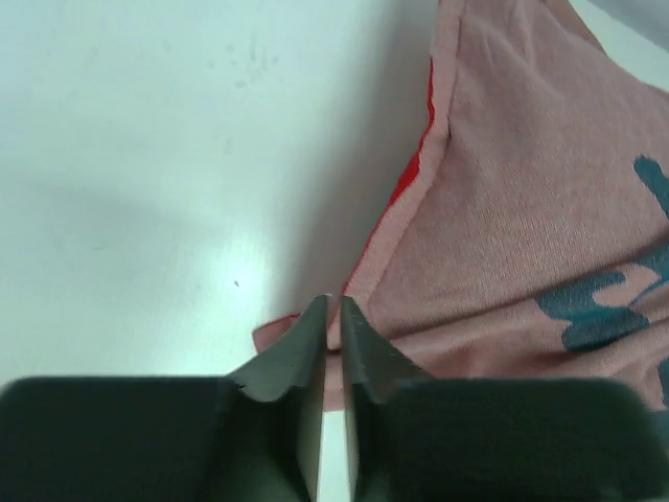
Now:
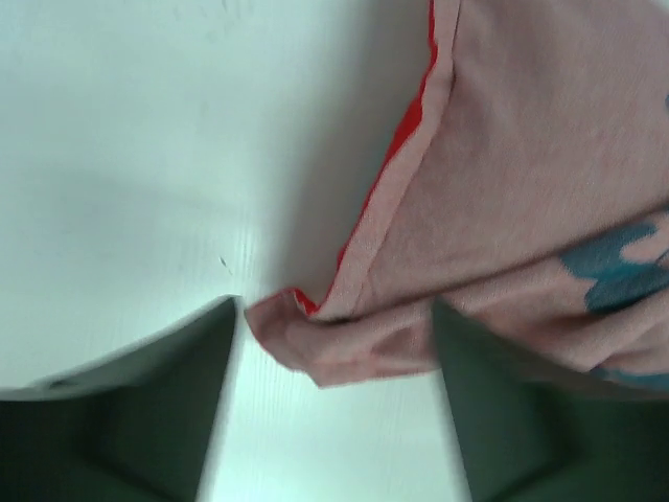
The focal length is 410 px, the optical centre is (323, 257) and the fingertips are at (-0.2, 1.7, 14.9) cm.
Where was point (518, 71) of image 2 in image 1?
[504, 133]
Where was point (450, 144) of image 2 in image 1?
[443, 194]
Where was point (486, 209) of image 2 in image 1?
[472, 253]
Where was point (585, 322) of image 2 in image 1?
[563, 359]
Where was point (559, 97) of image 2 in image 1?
[538, 157]
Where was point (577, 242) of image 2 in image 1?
[554, 285]
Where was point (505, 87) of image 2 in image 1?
[491, 146]
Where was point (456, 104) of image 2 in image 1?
[450, 159]
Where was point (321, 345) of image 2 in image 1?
[327, 372]
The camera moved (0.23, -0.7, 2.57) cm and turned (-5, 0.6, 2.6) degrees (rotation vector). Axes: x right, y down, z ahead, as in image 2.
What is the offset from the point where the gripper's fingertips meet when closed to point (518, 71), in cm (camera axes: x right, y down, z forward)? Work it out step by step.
Same point in image 1: (504, 133)
Lens distortion: too large to triangulate
Depth by eye ≈ 30.2 cm
Right of the camera ≈ 14.8 cm
Down from the camera ≈ -14.0 cm
Offset = (right, down, depth) − fingertips = (14.8, -14.0, 30.2) − (-0.2, 1.7, 14.9) = (15.0, -15.7, 15.3) cm
Between the fingers? no
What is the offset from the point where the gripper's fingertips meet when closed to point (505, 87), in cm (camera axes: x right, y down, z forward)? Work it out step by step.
Same point in image 1: (491, 146)
Lens distortion: too large to triangulate
Depth by eye ≈ 30.6 cm
Right of the camera ≈ 13.9 cm
Down from the camera ≈ -12.9 cm
Offset = (right, down, depth) − fingertips = (13.9, -12.9, 30.6) − (-0.2, 1.7, 14.9) = (14.1, -14.6, 15.7) cm
Between the fingers? no
